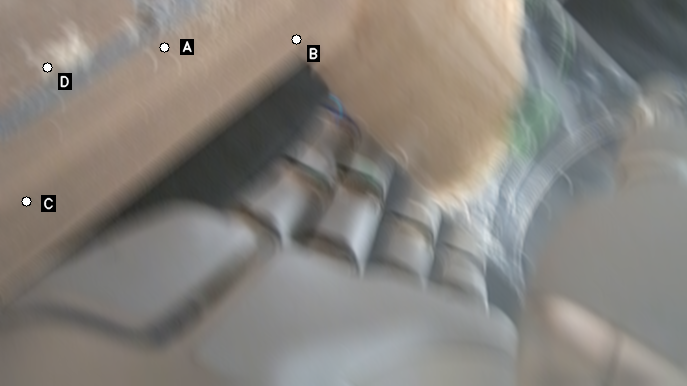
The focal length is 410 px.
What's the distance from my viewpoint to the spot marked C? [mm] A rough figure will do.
396
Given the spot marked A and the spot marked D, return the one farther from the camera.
spot marked A
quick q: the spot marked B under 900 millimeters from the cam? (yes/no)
yes
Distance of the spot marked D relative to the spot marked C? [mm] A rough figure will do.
153
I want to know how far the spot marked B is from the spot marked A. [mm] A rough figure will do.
218
